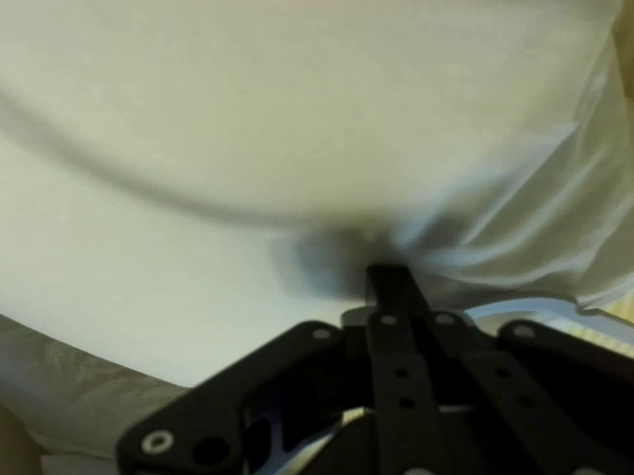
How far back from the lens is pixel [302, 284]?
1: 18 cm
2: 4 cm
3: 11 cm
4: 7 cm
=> 1: 18 cm
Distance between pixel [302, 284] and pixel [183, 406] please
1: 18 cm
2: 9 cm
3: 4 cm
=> 2: 9 cm
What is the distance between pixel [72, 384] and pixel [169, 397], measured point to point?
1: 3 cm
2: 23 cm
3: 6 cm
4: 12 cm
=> 2: 23 cm
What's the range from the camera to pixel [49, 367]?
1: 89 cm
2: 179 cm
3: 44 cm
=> 1: 89 cm
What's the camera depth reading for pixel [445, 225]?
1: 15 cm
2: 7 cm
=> 1: 15 cm
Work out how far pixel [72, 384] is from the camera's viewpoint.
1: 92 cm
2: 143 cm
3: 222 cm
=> 1: 92 cm
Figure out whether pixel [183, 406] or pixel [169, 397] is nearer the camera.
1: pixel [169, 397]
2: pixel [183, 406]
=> 2: pixel [183, 406]
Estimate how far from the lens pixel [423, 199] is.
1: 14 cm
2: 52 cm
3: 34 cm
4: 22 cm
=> 1: 14 cm
